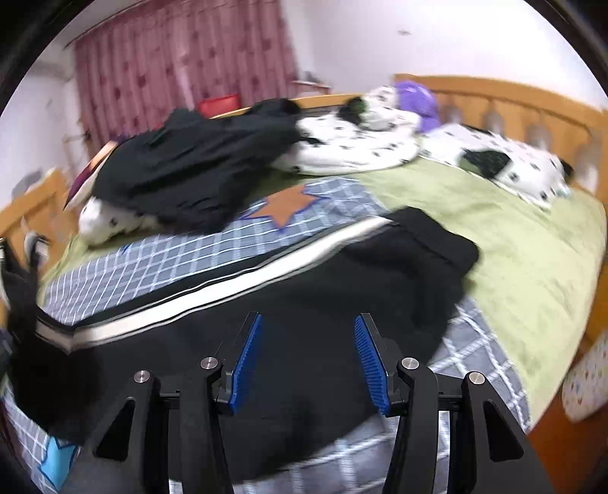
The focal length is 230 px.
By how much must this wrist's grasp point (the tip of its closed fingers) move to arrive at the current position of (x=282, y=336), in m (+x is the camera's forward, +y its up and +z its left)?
(0.099, -0.042, 0.028)

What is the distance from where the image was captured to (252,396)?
18.7 cm

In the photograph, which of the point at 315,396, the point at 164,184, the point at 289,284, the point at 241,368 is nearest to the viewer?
the point at 241,368

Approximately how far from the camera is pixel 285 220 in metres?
0.466

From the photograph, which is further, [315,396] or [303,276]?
[303,276]

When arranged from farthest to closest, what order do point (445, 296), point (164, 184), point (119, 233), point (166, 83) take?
1. point (166, 83)
2. point (119, 233)
3. point (164, 184)
4. point (445, 296)

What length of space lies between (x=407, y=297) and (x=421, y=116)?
109.9 cm

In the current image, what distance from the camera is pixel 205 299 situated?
29.3cm

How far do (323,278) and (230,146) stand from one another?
15.34 inches

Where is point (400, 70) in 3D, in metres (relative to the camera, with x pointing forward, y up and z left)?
(1.020, 1.171, -0.574)

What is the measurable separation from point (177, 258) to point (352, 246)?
34.1cm

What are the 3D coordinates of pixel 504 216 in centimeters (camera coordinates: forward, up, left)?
(36.9, 9.1, -42.3)

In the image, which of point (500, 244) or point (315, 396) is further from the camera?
point (500, 244)

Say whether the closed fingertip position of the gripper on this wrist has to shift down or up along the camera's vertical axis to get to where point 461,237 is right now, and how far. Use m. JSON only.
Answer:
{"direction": "up", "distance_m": 0.064}

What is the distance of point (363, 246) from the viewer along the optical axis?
0.287 m

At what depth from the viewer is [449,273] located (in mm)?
216

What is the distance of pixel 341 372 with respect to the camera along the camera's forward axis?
193 mm

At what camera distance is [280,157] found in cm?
64.5

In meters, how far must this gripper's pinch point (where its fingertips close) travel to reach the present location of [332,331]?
0.105

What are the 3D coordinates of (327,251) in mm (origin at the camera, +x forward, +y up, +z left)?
(305, 9, -25)

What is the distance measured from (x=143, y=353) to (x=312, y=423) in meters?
0.219

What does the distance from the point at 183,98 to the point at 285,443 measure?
253.9 cm

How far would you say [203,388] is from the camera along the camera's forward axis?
0.061m

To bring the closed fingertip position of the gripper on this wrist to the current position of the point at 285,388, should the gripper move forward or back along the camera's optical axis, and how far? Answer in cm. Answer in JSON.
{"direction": "forward", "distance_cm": 6.0}

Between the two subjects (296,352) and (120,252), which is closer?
(296,352)

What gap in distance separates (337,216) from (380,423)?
353mm

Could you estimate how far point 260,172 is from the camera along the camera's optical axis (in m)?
0.526
